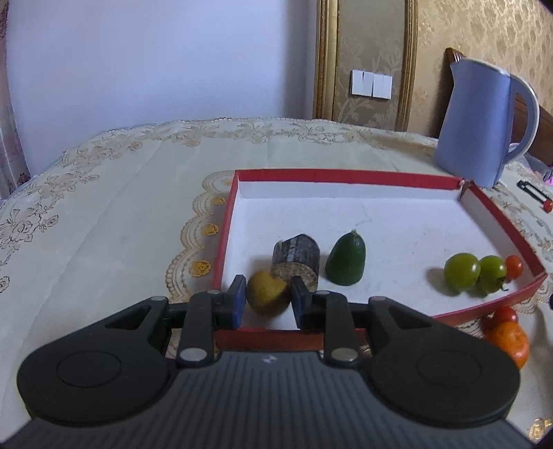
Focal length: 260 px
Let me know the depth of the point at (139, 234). 231 mm
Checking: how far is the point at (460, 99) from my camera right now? 325 mm
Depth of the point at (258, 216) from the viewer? 254 mm
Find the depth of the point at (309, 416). 40 mm
